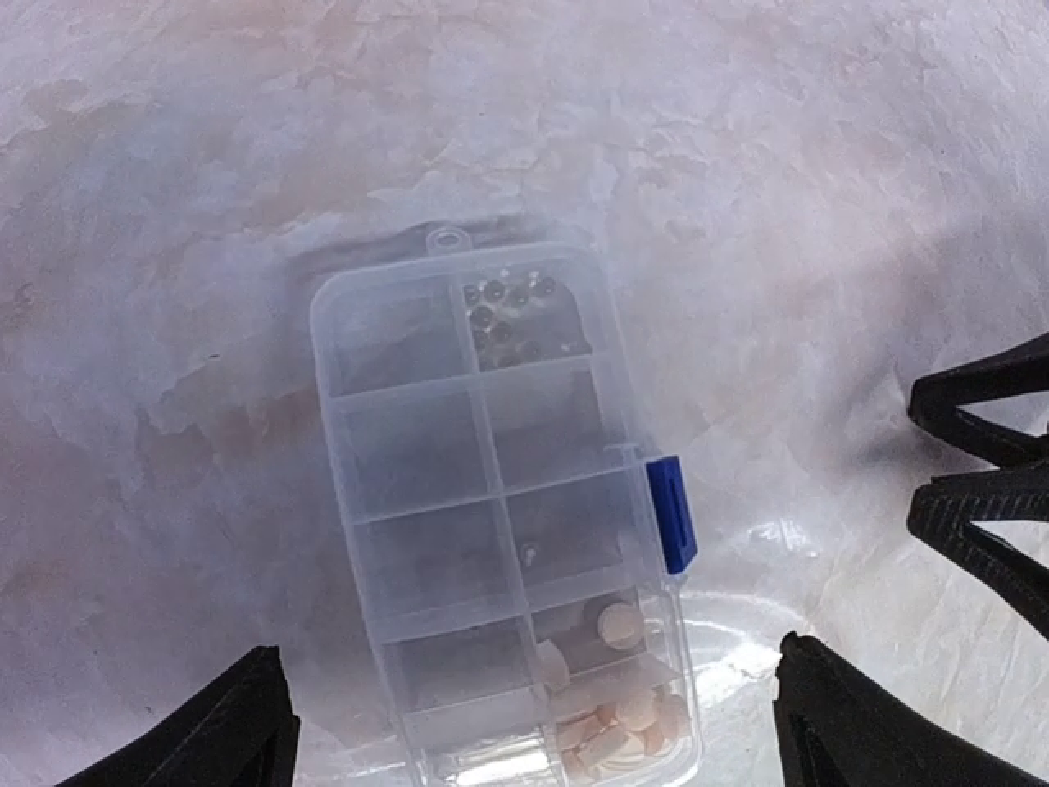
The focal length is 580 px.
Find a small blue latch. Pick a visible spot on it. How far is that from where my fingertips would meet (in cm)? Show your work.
Where the fingertips would meet: pixel (533, 681), depth ≈ 9.4 cm
Small blue latch: pixel (664, 471), depth ≈ 13.5 cm
Ahead = object depth - fingertip depth = 13.5 - 9.4 = 4.1 cm
Right of the fingertips ≈ 3.2 cm
Down from the fingertips ≈ -3.2 cm
Distance = sqrt(ahead^2 + right^2 + down^2) = sqrt(4.1^2 + 3.2^2 + (-3.2)^2) = 6.1 cm
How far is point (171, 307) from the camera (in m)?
0.127
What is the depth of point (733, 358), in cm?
15.2
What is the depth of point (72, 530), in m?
0.114
